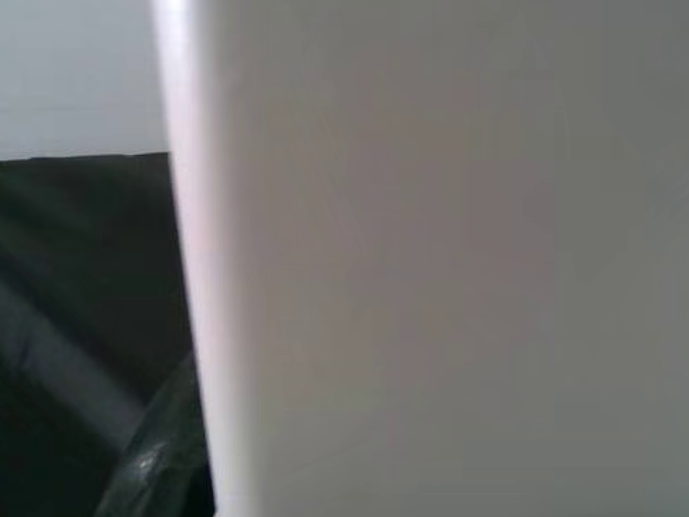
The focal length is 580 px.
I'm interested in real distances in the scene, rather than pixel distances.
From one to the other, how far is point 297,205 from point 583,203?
27 millimetres

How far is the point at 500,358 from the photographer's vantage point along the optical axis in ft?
0.189

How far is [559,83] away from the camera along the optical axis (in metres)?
0.048

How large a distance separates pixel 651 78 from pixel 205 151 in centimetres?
4.1

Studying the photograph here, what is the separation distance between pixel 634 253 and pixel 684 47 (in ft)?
0.061

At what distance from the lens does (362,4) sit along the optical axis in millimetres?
47

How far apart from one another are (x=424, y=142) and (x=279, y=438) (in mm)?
35

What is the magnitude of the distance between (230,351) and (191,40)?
0.031 metres

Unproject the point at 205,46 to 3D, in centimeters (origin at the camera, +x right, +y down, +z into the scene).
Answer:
(-1.2, -1.9, 5.0)

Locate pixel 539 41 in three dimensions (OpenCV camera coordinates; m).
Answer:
(0.016, -0.018, 0.047)

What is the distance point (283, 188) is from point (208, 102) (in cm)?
1.0

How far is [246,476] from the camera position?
64 millimetres

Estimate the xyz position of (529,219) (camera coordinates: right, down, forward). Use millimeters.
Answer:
(17, -4, 52)

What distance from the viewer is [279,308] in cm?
6.0

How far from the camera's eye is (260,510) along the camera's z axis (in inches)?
2.58

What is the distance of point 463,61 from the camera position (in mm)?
48

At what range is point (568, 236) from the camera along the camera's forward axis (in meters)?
0.052

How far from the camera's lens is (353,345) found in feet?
0.195
